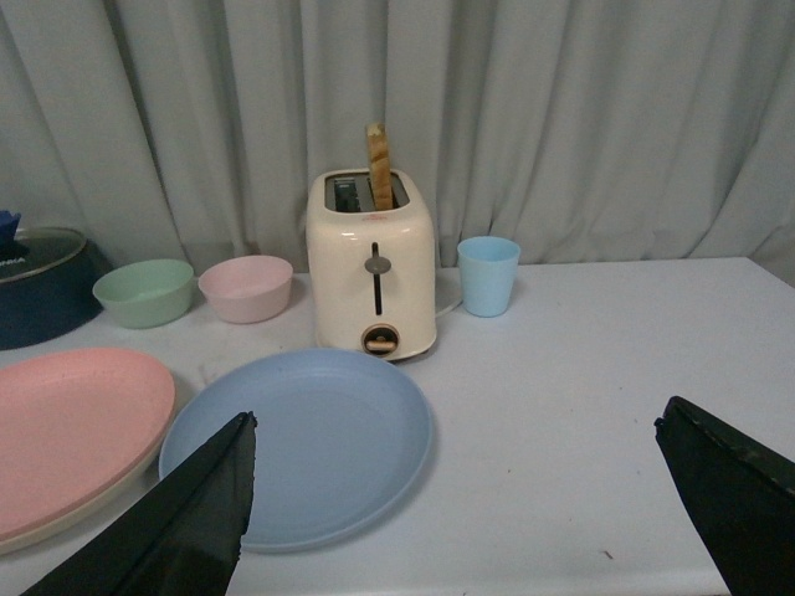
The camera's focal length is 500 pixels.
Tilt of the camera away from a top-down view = 61°
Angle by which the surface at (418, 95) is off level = 86°
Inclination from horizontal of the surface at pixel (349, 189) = 1°
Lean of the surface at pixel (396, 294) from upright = 0°
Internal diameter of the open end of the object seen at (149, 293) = 4.3 inches
